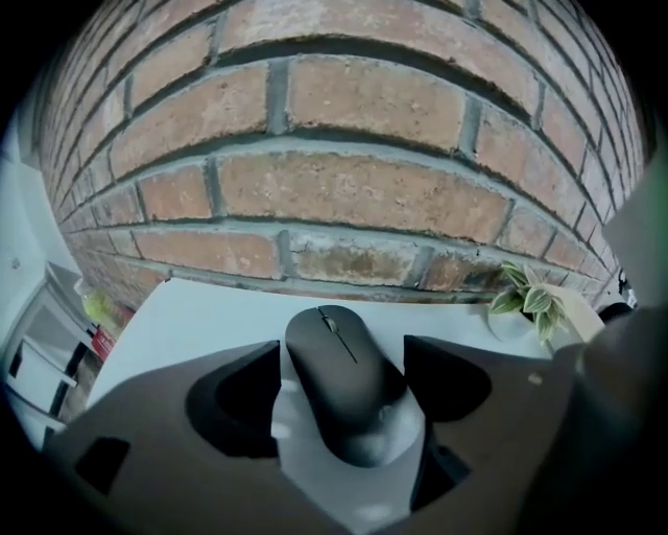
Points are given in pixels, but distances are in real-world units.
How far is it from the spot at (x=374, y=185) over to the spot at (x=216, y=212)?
12.4cm
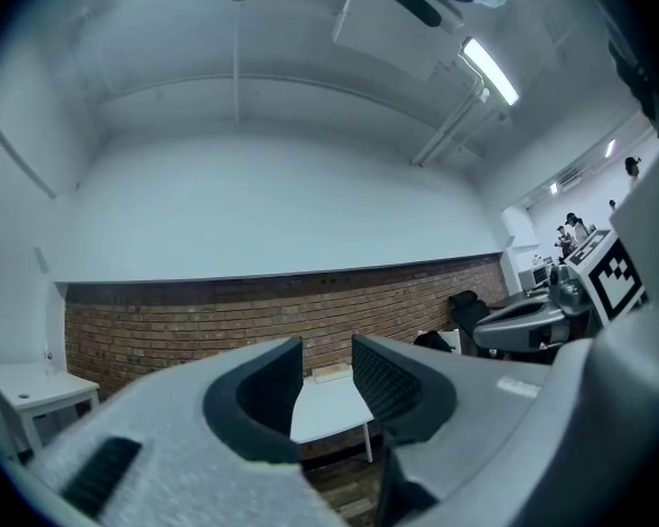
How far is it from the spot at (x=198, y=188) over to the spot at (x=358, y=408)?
170.8cm
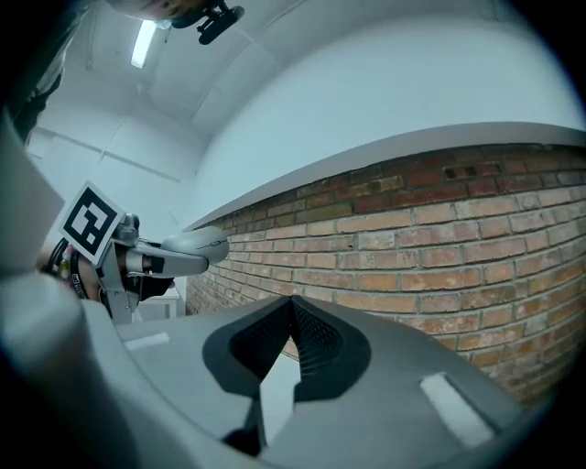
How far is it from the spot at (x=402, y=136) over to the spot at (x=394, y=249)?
29.6cm
